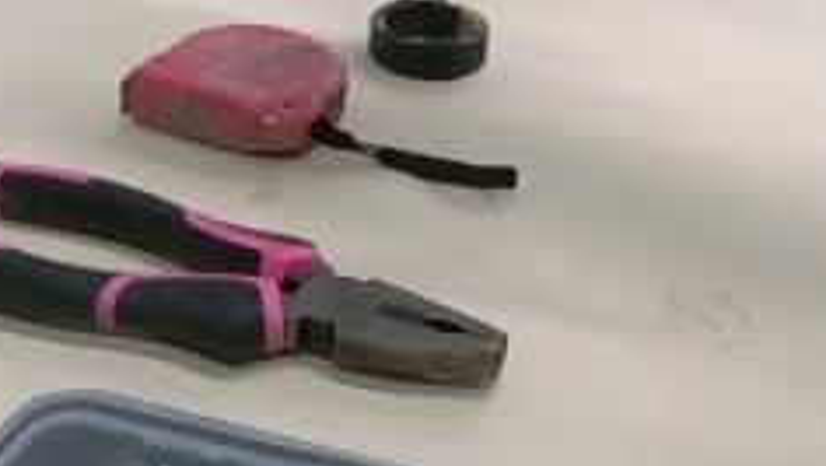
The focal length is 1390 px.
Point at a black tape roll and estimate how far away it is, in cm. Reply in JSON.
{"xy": [421, 36], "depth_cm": 49.8}
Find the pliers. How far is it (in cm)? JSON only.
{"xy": [250, 299], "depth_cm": 33.0}
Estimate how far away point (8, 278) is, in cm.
33.3
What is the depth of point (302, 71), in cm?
43.0
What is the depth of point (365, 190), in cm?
41.2
